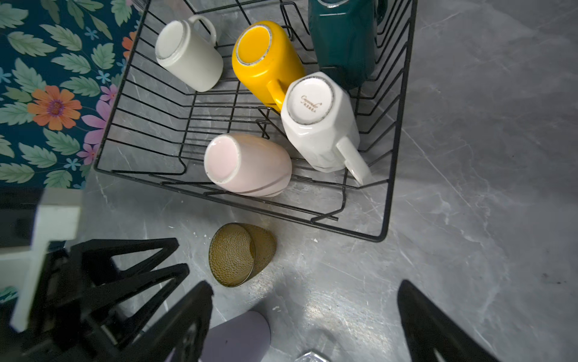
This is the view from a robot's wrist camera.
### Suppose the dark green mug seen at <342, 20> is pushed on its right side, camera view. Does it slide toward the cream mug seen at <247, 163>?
yes

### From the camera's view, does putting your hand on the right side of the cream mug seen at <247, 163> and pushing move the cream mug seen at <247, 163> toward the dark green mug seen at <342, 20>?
no

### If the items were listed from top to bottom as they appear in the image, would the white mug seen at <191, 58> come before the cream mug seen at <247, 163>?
yes

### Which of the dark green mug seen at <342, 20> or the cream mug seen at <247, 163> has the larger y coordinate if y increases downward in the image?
the cream mug

